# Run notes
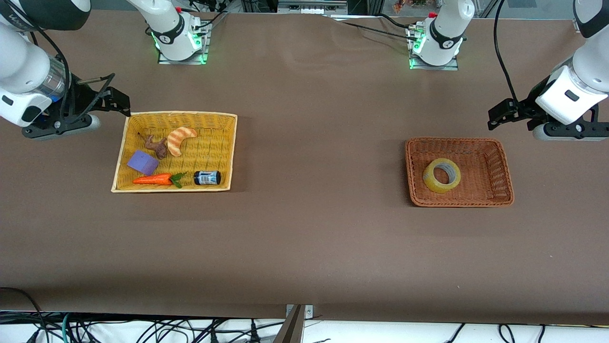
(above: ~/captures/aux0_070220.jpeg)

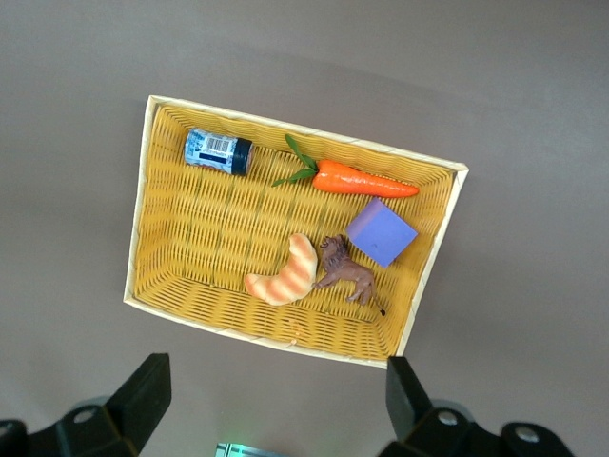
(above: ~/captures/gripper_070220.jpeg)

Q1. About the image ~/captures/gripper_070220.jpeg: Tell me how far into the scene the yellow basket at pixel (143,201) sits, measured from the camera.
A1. 46.0 centimetres

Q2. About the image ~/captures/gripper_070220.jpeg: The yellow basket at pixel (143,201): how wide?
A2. 37.8 centimetres

